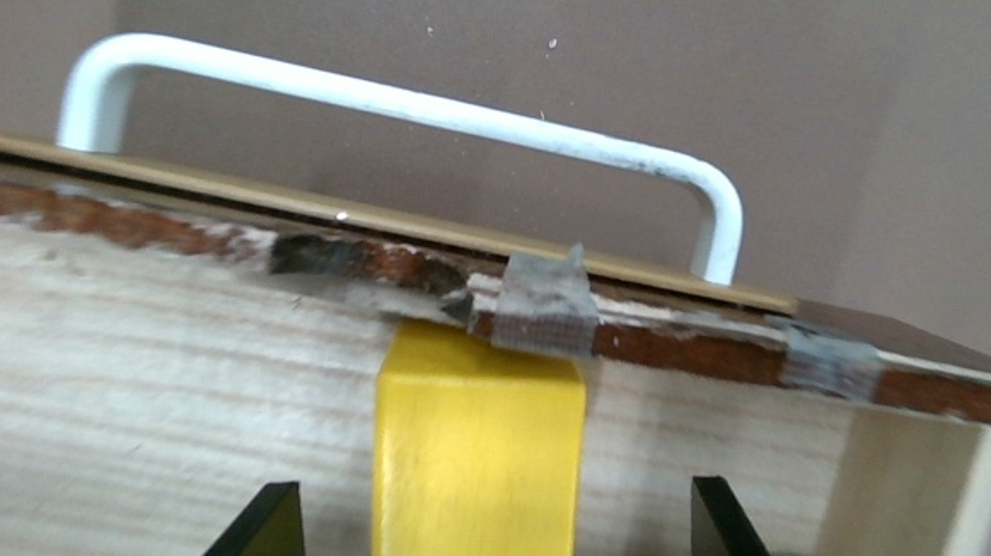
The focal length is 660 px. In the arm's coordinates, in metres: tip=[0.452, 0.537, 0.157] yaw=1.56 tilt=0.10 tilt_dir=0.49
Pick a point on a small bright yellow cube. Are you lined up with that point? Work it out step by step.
Small bright yellow cube: pixel (478, 435)
Spot straight below the gripper: (498, 490)
Error right in the image ≈ -0.003 m
Error up in the image ≈ 0.025 m
Image right, in the arm's axes = (cos(yaw), sin(yaw)) = (cos(1.56), sin(1.56)) = (0.011, 1.000)
Image up, in the arm's axes = (-sin(yaw), cos(yaw)) = (-1.000, 0.011)
Move = error right × image right + error up × image up = -0.003 × (0.011, 1.000) + 0.025 × (-1.000, 0.011) = (-0.025, -0.003) m
Target = tip + move = (0.452, 0.537) + (-0.025, -0.003) = (0.427, 0.534) m
Distance to move = √((-0.025)² + (-0.003)²) = 0.025 m
Lined up (within 0.02 m)? 0.025 ≥ 0.02, so no
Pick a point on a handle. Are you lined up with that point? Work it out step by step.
Handle: pixel (106, 72)
Spot straight below the gripper: (498, 490)
Error right in the image ≈ -0.085 m
Error up in the image ≈ 0.102 m
Image right, in the arm's axes = (cos(yaw), sin(yaw)) = (cos(1.56), sin(1.56)) = (0.011, 1.000)
Image up, in the arm's axes = (-sin(yaw), cos(yaw)) = (-1.000, 0.011)
Move = error right × image right + error up × image up = -0.085 × (0.011, 1.000) + 0.102 × (-1.000, 0.011) = (-0.103, -0.084) m
Target = tip + move = (0.452, 0.537) + (-0.103, -0.084) = (0.349, 0.453) m
Distance to move = √((-0.103)² + (-0.084)²) = 0.133 m
Lined up (within 0.02 m)? 0.133 ≥ 0.02, so no
